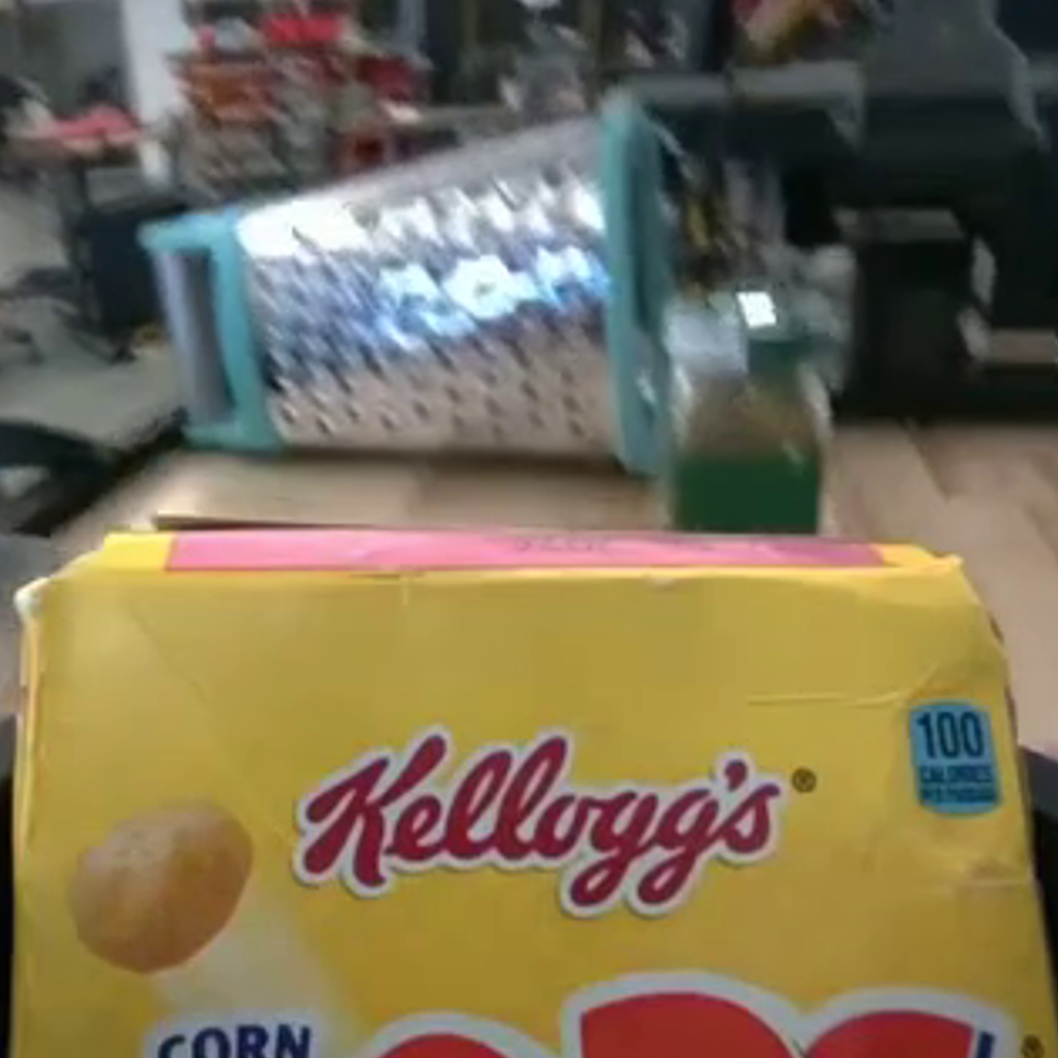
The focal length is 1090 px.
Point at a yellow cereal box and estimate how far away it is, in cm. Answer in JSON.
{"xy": [525, 817], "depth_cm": 7.2}
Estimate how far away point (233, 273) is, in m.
0.502
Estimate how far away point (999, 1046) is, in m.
0.069
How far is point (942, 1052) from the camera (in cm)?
6.9
